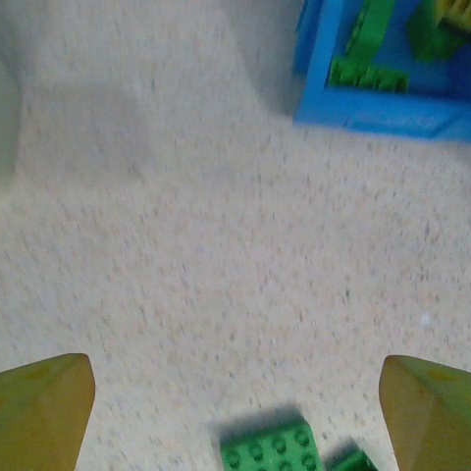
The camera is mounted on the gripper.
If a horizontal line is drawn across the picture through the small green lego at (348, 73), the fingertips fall below it.
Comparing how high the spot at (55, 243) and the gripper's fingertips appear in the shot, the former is higher.
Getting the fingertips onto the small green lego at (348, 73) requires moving 4 inches right, 2 inches up and 10 inches forward.
